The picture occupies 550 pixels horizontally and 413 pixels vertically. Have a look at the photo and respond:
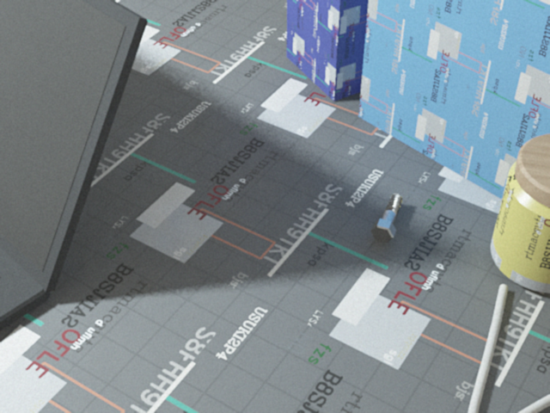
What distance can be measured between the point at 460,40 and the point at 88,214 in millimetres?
316

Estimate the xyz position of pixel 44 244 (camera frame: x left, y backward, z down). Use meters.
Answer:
(0.161, -0.588, 0.027)

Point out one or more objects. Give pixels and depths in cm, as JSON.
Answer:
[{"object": "bolt", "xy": [386, 223], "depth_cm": 63.3}]

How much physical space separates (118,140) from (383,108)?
0.232 metres

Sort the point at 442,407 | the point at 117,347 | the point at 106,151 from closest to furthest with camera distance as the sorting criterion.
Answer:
the point at 442,407, the point at 117,347, the point at 106,151

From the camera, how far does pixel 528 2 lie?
567 millimetres

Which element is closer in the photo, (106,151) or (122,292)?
(122,292)

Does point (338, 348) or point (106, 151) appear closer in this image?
point (338, 348)

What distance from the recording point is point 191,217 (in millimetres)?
660

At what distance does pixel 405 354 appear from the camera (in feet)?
1.851

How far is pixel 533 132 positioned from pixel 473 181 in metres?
0.083

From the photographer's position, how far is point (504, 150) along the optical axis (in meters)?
0.647

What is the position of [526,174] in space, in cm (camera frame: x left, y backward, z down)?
(-16.6, -55.6, -2.1)

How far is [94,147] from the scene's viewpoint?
556 millimetres

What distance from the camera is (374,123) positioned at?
743mm

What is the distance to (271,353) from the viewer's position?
565mm

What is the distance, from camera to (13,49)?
0.604 meters

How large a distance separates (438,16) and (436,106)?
0.255ft
